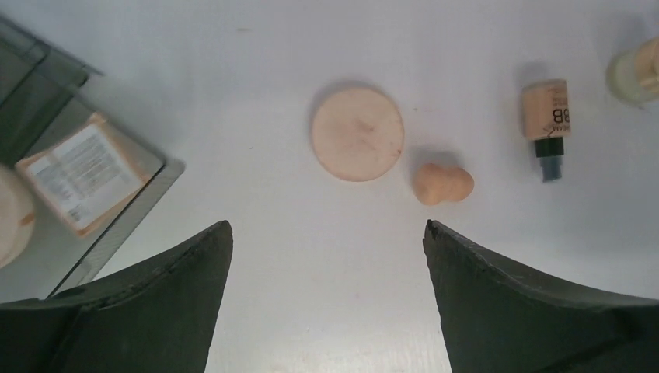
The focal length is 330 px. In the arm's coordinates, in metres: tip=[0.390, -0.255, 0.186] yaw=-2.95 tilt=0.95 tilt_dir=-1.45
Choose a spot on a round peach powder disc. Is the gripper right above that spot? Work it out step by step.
Round peach powder disc: at (357, 134)
Going straight down, the gripper lands at: (313, 217)
Error right in the picture ≈ 0.043 m
Error up in the picture ≈ 0.079 m
Picture right, in the arm's axes = (cos(yaw), sin(yaw)) = (cos(-2.95), sin(-2.95)) = (-0.982, -0.190)
Picture up, in the arm's axes = (-sin(yaw), cos(yaw)) = (0.190, -0.982)
Move = error right * picture right + error up * picture up = 0.043 * (-0.982, -0.190) + 0.079 * (0.190, -0.982) = (-0.027, -0.086) m
Goal = tip + move = (0.390, -0.255) + (-0.027, -0.086) = (0.363, -0.341) m
Length of the move = sqrt((-0.027)^2 + (-0.086)^2) = 0.090 m
Lined up (within 0.02 m)? 0.090 >= 0.02, so no
